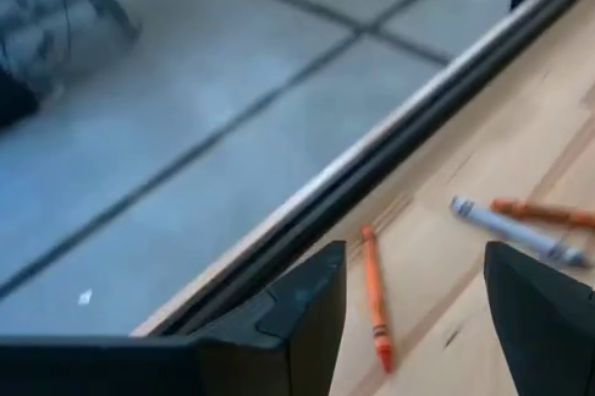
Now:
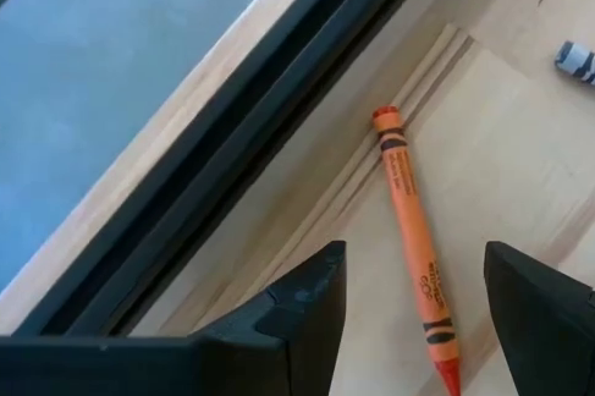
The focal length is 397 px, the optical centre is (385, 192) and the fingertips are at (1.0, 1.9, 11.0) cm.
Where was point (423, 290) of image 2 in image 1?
[375, 309]
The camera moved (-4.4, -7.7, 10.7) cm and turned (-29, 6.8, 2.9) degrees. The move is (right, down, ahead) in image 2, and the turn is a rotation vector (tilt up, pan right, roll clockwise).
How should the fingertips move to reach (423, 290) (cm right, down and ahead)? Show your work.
Match in image 1: (375, 309)
Lens distortion: small
With the camera's turn undone = (375, 309) rotated by (29, -6.8, -2.9) degrees = (328, 105)
Shift in y = 105 − 290 = -185 px
Pixels from centre = 105 − 192 = -87 px
Depth = (focal length × move down − pixels from centre × move ahead) / shift = (397 × (-7.7) − (-87) × 10.7) / (-185) = (-3056.9 − (-930.9)) / (-185) = -2126 / (-185) = 11.5 cm
Right of the camera = (x − centre x) × depth / focal length = (423 − 385) × 11.5 / 397 = 1.1 cm
Down from the camera = (y − centre y) × depth / focal length = (290 − 192) × 11.5 / 397 = 2.8 cm
Offset = (right, down, depth) − fingertips = (1.1, 2.8, 11.5) − (1.0, 1.9, 11.0) = (0.1, 0.9, 0.5) cm
Is that point where the fingertips would close? maybe
